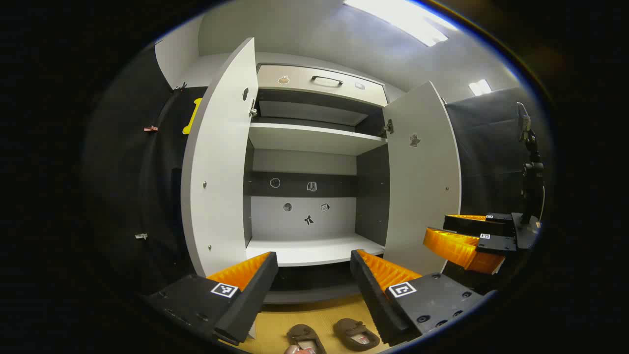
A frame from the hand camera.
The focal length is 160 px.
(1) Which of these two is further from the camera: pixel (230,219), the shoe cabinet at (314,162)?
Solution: The shoe cabinet at (314,162).
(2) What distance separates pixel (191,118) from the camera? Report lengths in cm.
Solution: Approximately 64.6 centimetres.
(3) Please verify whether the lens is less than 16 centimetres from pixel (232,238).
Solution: No.
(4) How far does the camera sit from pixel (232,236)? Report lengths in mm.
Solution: Approximately 284 millimetres.
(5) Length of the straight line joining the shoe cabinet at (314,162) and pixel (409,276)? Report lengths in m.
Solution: Approximately 0.682 metres.
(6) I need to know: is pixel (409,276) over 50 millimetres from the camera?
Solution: Yes.
